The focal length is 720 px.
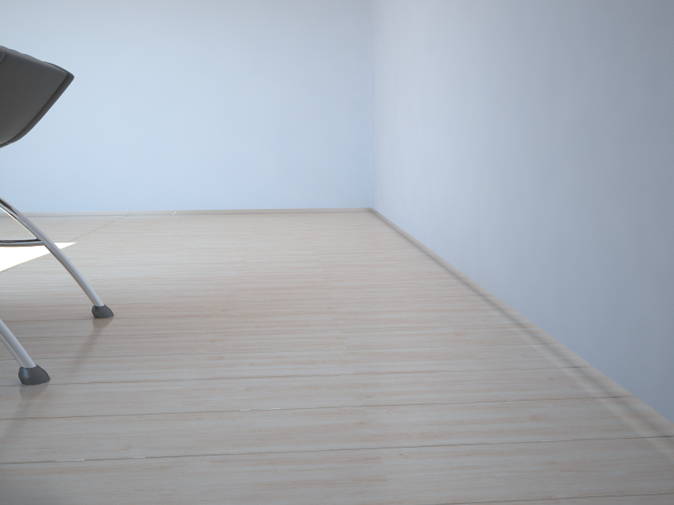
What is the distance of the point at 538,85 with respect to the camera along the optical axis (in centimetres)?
232

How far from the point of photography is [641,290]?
1687mm

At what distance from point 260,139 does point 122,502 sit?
18.4ft

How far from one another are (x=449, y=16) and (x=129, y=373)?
2422 mm

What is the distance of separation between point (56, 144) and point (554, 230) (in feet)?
18.2

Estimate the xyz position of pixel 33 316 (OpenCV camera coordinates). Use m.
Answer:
(-1.17, 0.25, 2.77)

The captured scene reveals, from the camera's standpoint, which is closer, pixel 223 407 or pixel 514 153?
pixel 223 407

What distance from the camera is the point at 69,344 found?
238 cm

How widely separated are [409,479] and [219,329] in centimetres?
129

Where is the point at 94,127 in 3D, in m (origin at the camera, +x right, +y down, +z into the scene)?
(-2.24, -1.15, 6.60)

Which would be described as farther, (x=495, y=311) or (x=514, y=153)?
(x=495, y=311)

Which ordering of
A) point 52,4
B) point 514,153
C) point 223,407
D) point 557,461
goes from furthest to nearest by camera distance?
point 52,4 > point 514,153 > point 223,407 > point 557,461

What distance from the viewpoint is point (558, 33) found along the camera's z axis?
2141 millimetres

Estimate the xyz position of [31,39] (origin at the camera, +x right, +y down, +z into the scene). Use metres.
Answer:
(-2.77, -1.93, 6.44)

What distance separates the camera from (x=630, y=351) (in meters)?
1.75

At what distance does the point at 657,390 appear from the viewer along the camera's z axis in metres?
1.63

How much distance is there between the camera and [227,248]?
4.55m

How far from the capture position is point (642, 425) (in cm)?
166

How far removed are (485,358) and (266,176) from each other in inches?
191

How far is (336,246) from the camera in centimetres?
459

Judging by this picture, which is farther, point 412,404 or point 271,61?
point 271,61

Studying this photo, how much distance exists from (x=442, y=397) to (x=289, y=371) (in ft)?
1.53

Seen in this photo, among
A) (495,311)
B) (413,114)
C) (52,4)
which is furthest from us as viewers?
(52,4)
